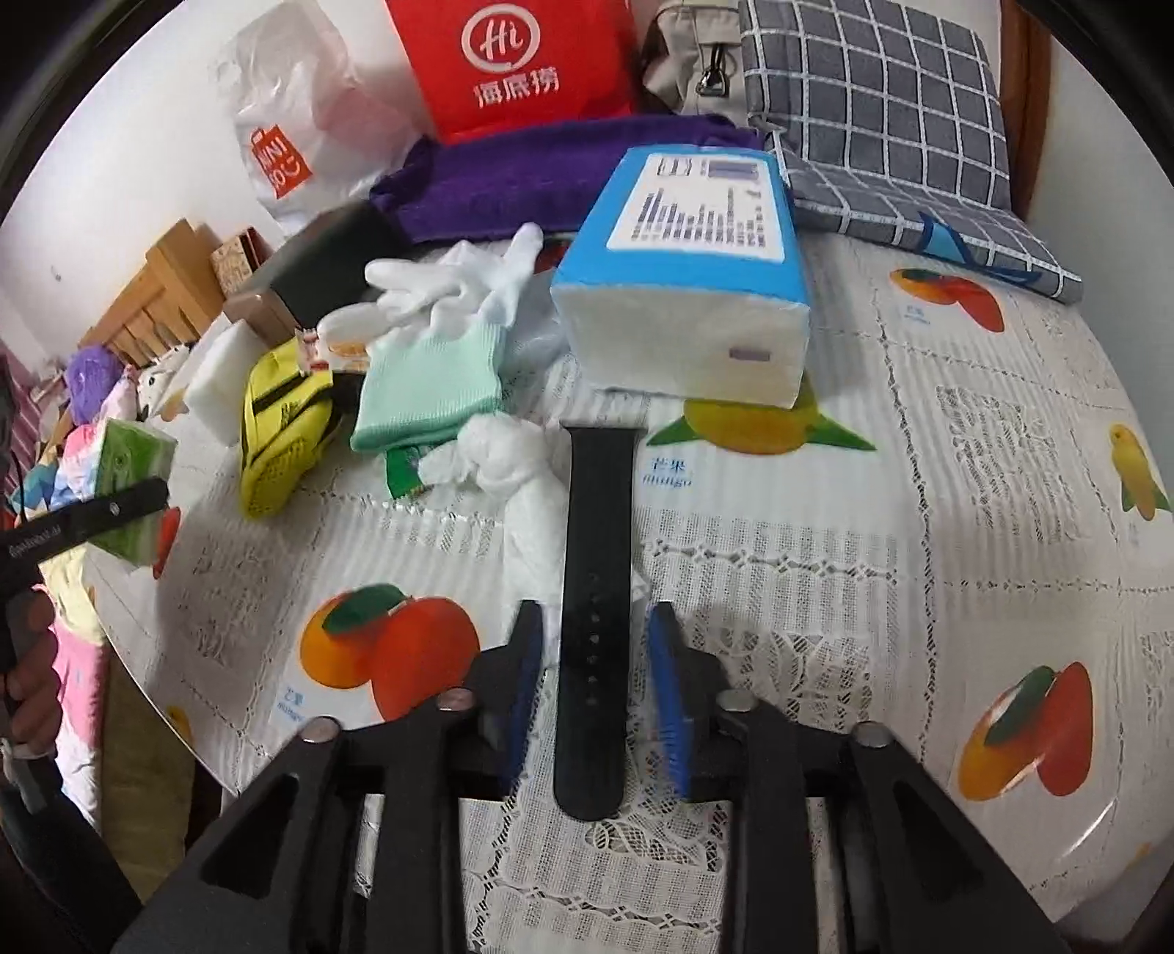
Cutting the print down the middle and keeping only the right piece, would you still have most of the yellow pouch?
no
Is there more horizontal room between the yellow pouch and the left edge of the photo than between it and the right edge?
no
